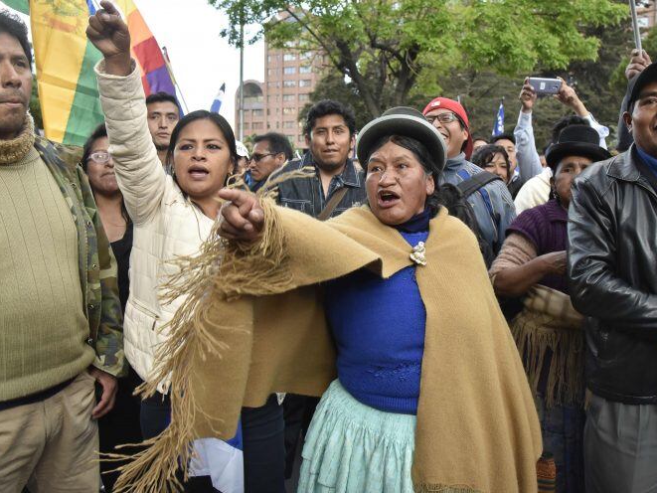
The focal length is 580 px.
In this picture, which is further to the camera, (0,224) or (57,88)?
(57,88)

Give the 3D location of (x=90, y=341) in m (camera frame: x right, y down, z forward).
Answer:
(-1.10, 0.44, 2.68)

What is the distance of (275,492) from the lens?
2571 mm

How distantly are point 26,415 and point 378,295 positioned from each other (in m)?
1.50

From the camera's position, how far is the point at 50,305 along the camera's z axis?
92.7 inches

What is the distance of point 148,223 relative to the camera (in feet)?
9.15

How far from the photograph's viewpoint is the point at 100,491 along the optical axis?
148 inches

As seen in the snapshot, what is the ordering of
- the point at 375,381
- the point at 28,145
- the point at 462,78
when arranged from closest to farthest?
the point at 375,381, the point at 28,145, the point at 462,78

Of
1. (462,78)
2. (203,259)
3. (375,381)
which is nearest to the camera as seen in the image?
(203,259)

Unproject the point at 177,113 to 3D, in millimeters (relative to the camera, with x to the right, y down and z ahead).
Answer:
(-1090, -957, 4173)

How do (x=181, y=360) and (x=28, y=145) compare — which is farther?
(x=28, y=145)

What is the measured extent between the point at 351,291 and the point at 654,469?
1.61 m

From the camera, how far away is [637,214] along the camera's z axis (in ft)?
8.18

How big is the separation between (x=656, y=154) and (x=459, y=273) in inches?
48.5

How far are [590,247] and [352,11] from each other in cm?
1292

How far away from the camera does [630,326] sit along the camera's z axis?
2409mm

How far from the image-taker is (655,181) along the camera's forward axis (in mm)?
2545

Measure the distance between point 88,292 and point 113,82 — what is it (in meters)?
0.94

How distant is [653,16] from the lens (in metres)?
55.8

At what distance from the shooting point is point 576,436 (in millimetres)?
3156

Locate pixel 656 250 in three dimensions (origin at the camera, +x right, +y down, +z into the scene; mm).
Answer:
(1392, 19, 2447)

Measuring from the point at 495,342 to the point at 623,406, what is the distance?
891mm

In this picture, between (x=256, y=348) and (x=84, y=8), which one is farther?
(x=84, y=8)
